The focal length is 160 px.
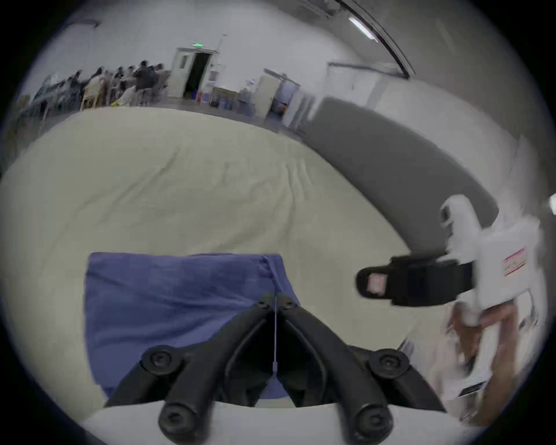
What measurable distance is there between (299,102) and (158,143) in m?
6.99

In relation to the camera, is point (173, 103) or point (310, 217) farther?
point (173, 103)

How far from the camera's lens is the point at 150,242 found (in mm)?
202

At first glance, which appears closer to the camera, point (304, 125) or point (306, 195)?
point (306, 195)

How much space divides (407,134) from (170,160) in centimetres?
106.7

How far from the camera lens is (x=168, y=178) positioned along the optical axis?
12.68 inches

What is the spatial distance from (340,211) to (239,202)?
381 mm

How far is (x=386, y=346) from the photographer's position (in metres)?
0.23

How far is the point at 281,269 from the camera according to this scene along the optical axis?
26.4 centimetres

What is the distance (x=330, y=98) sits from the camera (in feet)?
3.60

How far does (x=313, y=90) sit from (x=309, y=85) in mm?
323

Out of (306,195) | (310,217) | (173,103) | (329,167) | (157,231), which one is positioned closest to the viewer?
(157,231)

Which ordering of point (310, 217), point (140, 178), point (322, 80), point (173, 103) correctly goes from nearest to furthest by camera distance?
point (140, 178), point (310, 217), point (173, 103), point (322, 80)

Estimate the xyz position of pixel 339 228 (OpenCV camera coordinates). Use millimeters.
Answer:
(185, 17, 475)

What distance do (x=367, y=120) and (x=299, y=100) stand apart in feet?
21.15

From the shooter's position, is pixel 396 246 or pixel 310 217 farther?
pixel 396 246

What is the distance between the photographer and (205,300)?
0.14 meters

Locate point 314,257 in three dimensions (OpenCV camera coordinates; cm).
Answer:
(7.7, 7.2, 33.8)

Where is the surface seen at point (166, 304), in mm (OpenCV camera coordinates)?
(-125, 91, 143)

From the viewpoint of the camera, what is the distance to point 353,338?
0.733ft

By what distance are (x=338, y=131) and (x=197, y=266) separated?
1262mm

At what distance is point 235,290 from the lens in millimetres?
165

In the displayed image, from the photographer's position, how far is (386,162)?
0.76m
